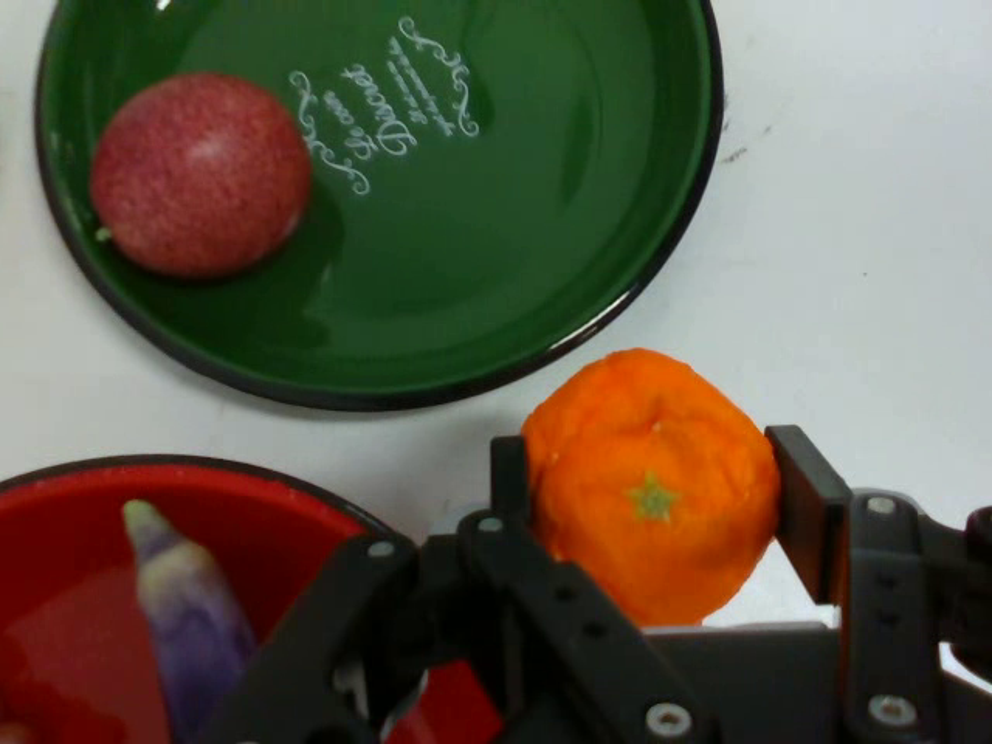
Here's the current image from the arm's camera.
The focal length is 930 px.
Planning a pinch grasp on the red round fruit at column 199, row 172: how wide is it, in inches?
Just about 2.5 inches.
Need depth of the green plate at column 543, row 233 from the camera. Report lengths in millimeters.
Close to 316 millimeters.
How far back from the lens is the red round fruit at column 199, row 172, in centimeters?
The red round fruit at column 199, row 172 sits about 26.9 centimeters away.
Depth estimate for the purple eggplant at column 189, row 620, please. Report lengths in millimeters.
Estimated at 253 millimeters.
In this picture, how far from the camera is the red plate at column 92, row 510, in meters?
The camera is 0.269 meters from the red plate at column 92, row 510.
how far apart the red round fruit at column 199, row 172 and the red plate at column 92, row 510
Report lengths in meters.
I get 0.101 meters.
